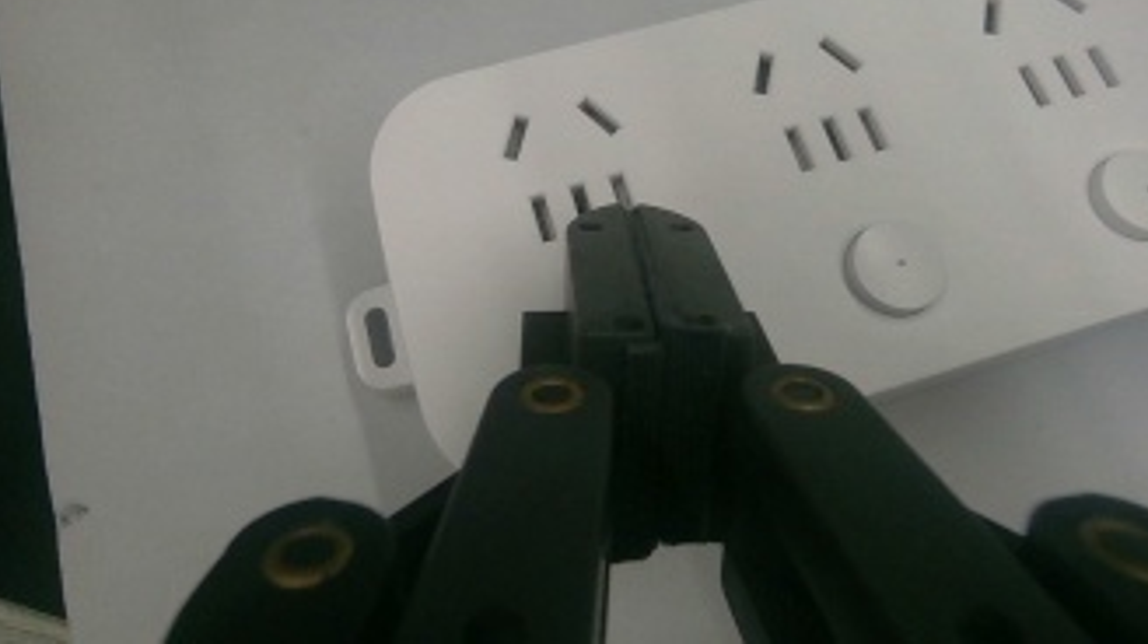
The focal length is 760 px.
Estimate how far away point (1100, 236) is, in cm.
11.7
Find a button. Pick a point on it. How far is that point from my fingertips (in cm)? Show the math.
Where the fingertips would meet: at (605, 268), depth ≈ 11.2 cm
Button: at (894, 267), depth ≈ 11.3 cm
Ahead = object depth − fingertip depth = 11.3 − 11.2 = 0.1 cm
Right of the fingertips ≈ 4.3 cm
Down from the fingertips ≈ 0.0 cm
Distance = √(ahead² + right² + down²) = √(0.1² + 4.3² + 0.0²) = 4.3 cm
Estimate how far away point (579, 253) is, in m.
0.09
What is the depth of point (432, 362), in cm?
10.9
